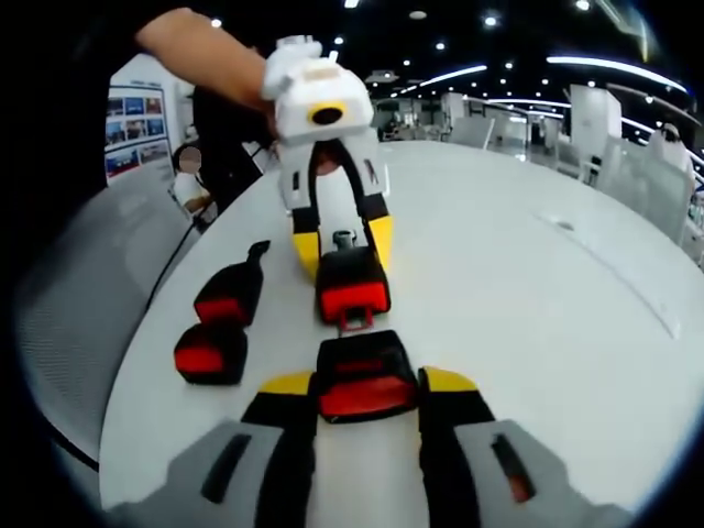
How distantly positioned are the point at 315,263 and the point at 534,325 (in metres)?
0.185

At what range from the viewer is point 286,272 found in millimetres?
234

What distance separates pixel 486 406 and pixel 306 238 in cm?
16.9

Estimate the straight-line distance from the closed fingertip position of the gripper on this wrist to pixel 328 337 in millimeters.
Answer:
45

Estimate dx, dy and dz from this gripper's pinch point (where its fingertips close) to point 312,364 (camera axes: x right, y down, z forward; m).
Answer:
(-0.035, 0.000, 0.015)

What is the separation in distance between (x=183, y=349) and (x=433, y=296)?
7.57 inches

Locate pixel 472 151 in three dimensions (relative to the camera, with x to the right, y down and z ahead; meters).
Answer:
(0.552, -0.589, 0.953)

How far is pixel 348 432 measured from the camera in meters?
0.101

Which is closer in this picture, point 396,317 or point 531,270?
point 396,317

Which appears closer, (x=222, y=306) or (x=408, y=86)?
(x=222, y=306)

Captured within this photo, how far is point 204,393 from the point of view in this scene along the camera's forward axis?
0.392 ft

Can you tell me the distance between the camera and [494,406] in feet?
0.324

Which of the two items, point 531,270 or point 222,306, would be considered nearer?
point 222,306

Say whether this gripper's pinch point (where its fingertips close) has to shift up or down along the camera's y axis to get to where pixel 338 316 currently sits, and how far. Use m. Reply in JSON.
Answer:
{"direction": "up", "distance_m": 0.030}

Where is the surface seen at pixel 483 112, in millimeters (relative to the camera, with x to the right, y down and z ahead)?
(3160, -4061, 4380)

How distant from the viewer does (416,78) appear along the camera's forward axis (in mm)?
4421

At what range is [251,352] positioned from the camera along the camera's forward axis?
0.495 ft

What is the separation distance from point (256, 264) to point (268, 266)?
0.032m

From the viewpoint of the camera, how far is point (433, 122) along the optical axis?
4981mm

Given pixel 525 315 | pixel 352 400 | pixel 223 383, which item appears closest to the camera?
pixel 352 400

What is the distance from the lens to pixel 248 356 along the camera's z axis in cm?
14.8

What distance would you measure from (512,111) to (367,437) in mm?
6866

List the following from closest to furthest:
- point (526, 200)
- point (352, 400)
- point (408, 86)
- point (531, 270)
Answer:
point (352, 400) → point (531, 270) → point (526, 200) → point (408, 86)

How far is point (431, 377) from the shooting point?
93 mm

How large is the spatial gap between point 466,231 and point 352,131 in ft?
0.616

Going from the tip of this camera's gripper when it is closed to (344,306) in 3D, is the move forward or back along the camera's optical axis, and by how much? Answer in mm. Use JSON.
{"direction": "forward", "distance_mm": 30}

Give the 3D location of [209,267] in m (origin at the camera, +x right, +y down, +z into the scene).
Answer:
(-0.205, -0.002, 0.267)
